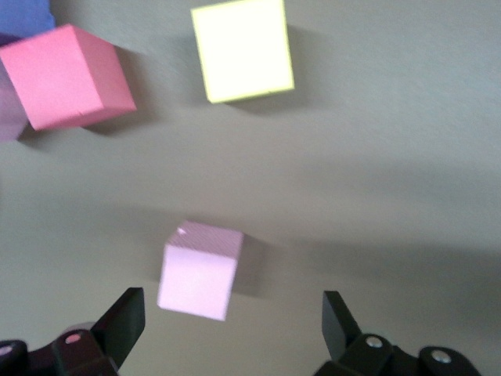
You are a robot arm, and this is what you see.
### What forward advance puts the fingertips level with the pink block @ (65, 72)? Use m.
0.067 m

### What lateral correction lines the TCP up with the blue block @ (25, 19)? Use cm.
Left 17.1 cm

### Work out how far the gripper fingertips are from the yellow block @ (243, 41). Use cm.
16.8 cm

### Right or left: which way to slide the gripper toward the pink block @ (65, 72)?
Left

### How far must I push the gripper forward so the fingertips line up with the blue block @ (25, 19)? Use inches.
3.6 in

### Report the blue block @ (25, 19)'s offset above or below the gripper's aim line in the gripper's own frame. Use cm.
Up 19.2 cm

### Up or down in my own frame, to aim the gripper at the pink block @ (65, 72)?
Up

